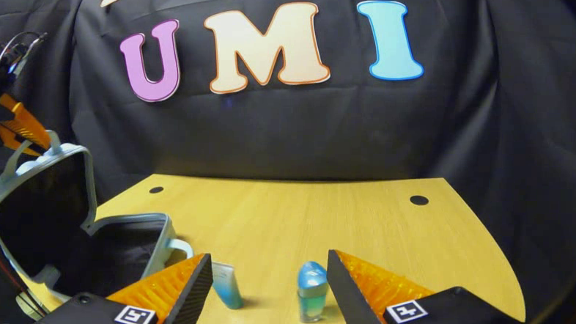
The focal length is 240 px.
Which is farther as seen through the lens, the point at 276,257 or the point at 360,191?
the point at 360,191

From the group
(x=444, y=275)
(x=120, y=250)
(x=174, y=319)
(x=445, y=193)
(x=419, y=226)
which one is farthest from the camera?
(x=445, y=193)

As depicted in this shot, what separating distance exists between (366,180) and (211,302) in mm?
619

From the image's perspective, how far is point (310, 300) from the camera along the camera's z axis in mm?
253

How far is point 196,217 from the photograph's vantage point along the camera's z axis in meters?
0.601

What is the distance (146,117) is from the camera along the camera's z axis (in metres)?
0.809

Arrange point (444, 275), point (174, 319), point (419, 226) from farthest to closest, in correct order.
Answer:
point (419, 226), point (444, 275), point (174, 319)

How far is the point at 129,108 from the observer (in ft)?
2.665

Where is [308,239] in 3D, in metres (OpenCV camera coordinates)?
(0.048, 0.197, 0.504)

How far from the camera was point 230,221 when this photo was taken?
23.11 inches

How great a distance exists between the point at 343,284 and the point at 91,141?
1.342 metres

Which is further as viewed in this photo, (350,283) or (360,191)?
(360,191)

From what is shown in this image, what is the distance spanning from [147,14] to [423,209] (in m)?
1.243

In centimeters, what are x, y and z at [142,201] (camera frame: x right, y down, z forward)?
(-49.3, 16.0, 68.6)

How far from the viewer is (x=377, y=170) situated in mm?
742

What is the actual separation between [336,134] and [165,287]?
682 mm

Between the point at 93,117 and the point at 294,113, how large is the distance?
1.025 meters

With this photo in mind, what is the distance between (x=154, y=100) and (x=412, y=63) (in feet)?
3.024

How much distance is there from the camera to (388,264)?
394 millimetres

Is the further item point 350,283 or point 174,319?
point 350,283

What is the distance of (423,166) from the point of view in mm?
717

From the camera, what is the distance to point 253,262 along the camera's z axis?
436 millimetres

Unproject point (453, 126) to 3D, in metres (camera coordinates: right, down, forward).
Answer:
(0.576, -0.132, 0.659)
